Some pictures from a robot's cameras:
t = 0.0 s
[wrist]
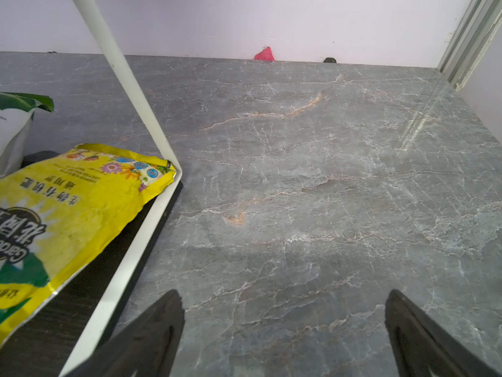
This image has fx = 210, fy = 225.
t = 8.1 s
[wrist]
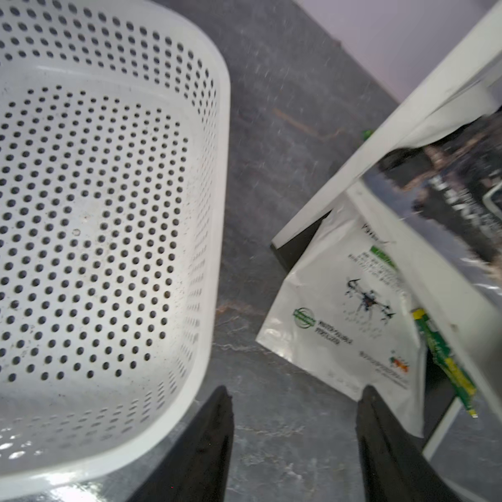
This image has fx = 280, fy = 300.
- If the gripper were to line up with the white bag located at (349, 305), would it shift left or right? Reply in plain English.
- Hmm, right.
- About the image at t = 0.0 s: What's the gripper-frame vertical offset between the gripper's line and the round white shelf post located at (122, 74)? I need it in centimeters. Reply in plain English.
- Moving 8.5 centimeters up aligns it.
